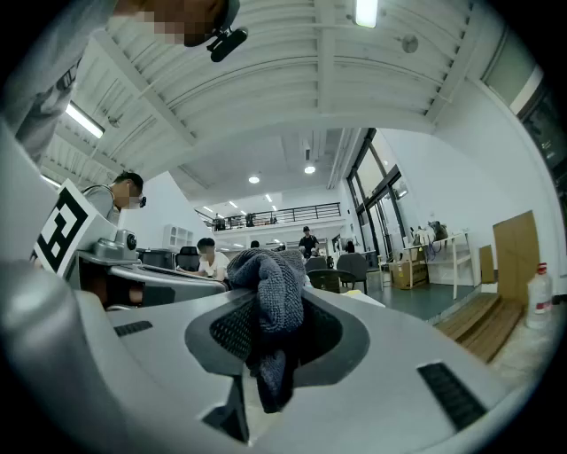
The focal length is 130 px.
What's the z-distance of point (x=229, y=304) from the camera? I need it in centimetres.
It's roughly 6.8 cm from the lens.
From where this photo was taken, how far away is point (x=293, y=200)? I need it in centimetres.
I'd estimate 686.5 cm.
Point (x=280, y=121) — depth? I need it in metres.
The depth is 1.374 m.
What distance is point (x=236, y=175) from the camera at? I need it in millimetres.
Depth: 6175 mm.
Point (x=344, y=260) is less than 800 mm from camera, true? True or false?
False.
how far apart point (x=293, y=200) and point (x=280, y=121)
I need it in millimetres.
Approximately 5524 mm.
